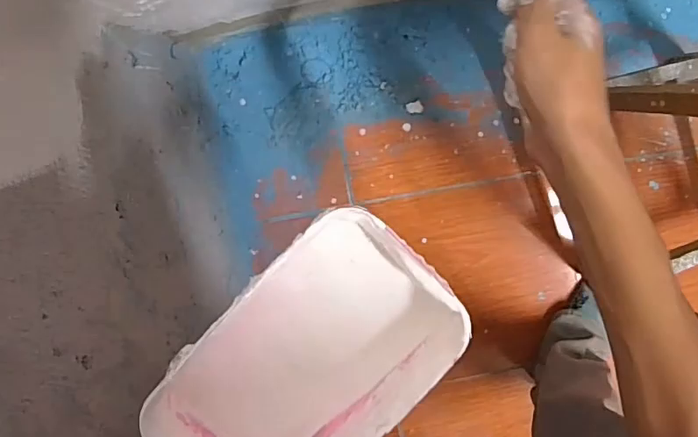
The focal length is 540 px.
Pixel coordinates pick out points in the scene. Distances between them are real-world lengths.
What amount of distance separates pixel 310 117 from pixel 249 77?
0.415ft

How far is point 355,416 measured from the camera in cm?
33.0

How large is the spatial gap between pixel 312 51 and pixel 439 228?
364 mm

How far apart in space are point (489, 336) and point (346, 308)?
673 millimetres

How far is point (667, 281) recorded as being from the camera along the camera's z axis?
0.271 meters

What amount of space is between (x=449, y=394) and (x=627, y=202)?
0.769 m

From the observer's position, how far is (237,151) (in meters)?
0.891

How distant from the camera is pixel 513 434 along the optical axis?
0.969 m

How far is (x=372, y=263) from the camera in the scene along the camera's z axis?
339 mm

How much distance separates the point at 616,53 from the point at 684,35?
149 mm

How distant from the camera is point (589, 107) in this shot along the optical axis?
0.276 m

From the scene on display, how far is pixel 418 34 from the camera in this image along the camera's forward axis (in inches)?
33.19

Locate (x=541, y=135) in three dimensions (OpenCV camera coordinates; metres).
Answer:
(0.111, -0.049, 0.297)

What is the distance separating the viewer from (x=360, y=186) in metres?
0.895

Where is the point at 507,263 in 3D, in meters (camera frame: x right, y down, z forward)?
(0.272, 0.077, 0.902)

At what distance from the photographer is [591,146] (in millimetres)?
275

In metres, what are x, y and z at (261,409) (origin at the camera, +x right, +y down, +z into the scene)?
(-0.063, 0.130, 0.354)

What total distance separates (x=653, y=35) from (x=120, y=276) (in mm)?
920
